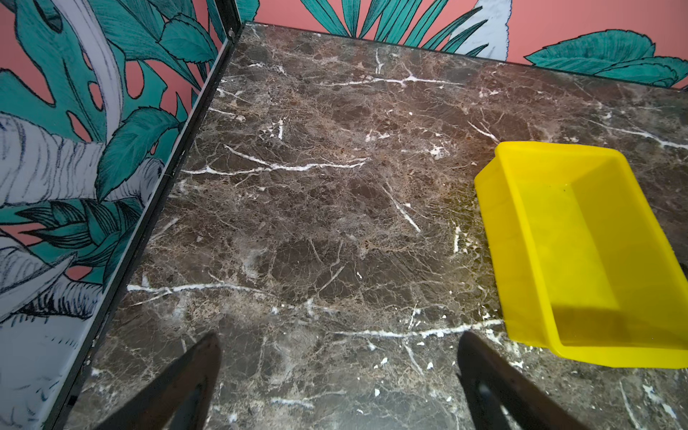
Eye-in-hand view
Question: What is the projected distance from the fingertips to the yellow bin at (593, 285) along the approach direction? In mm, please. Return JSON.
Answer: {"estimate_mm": 187}

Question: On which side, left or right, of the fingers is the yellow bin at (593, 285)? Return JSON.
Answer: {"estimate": "right"}

